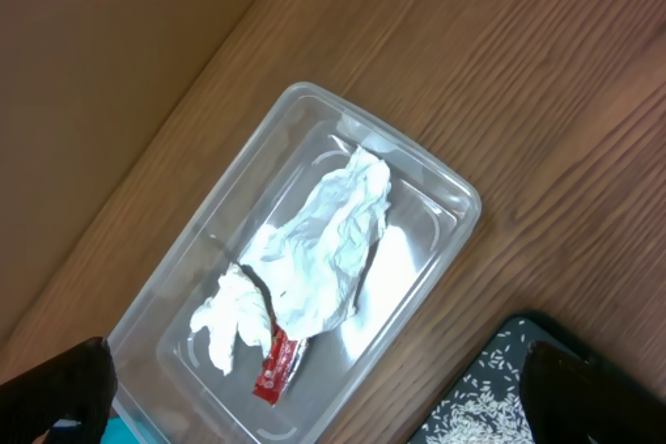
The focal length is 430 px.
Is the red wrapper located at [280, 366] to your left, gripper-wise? Yes
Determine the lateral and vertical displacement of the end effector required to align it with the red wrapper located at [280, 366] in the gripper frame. Move 0.033 m left and 0.222 m down.
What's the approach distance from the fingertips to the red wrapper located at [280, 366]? Roughly 0.219 m ahead of the tips.
